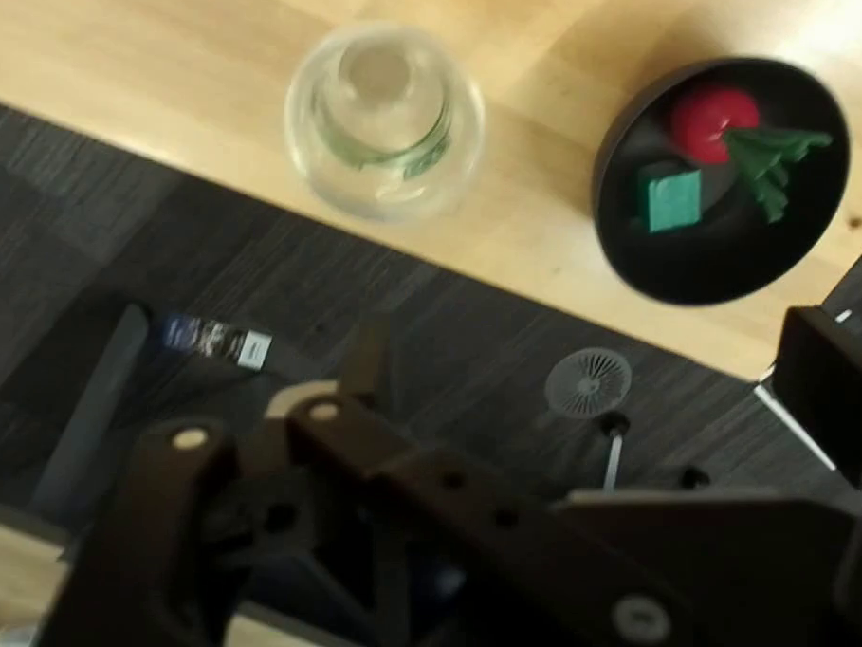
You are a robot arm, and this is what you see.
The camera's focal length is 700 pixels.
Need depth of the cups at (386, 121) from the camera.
18 in

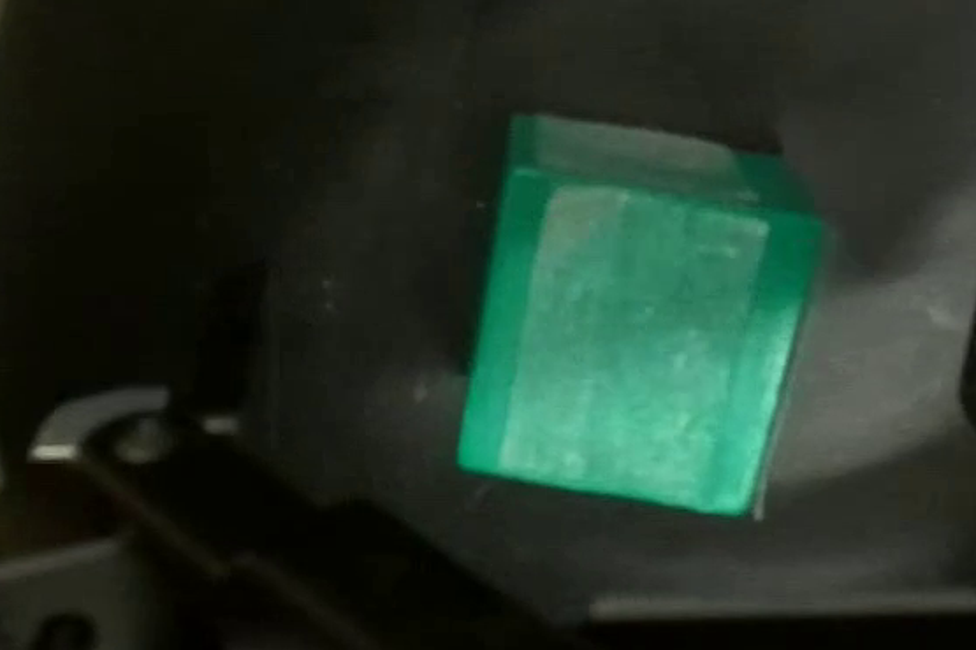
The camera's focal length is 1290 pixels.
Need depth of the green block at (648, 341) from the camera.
6 in

